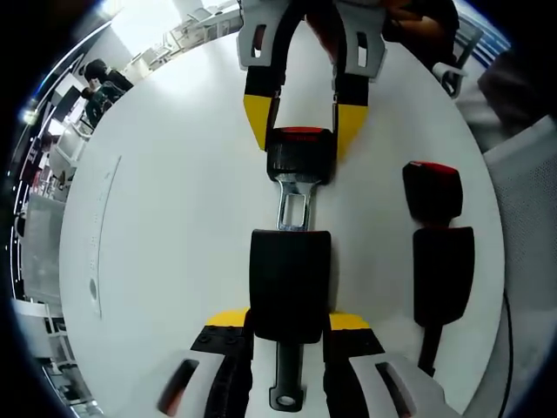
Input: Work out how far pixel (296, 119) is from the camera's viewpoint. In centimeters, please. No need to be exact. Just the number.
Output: 16
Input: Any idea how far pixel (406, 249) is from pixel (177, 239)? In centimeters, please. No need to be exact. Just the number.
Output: 20
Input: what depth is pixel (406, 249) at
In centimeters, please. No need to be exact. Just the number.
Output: 12
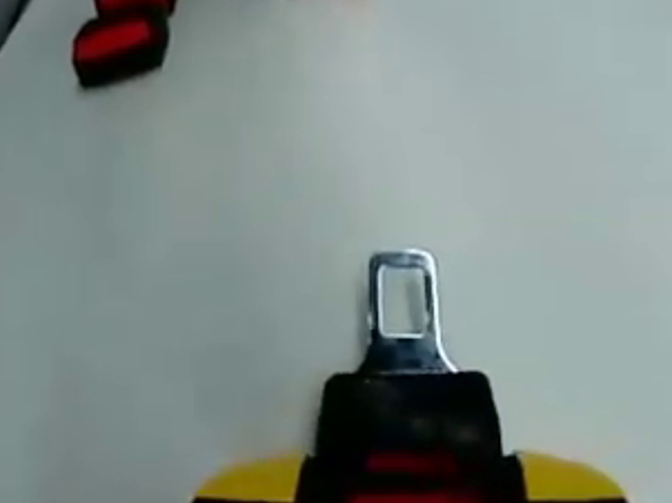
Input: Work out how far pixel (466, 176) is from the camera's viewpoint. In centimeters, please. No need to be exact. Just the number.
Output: 19
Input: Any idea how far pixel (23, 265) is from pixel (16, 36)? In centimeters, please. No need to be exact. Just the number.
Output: 23
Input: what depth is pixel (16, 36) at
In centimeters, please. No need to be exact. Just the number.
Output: 28
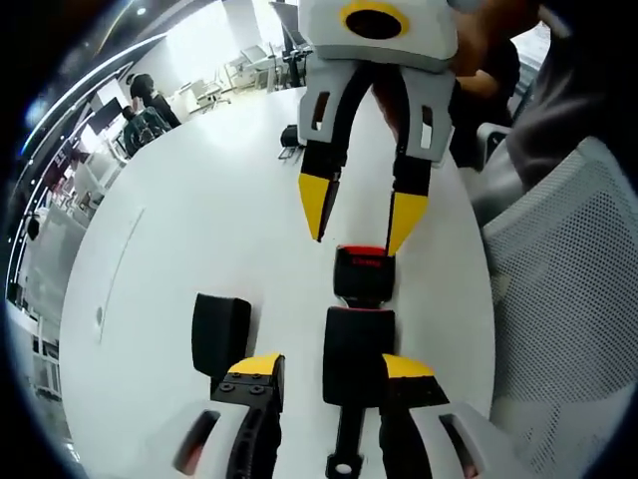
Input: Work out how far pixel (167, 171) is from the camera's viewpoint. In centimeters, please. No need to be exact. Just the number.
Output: 35
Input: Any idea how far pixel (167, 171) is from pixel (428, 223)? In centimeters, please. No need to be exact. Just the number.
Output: 51
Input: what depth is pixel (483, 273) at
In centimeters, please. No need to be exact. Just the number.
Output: 17
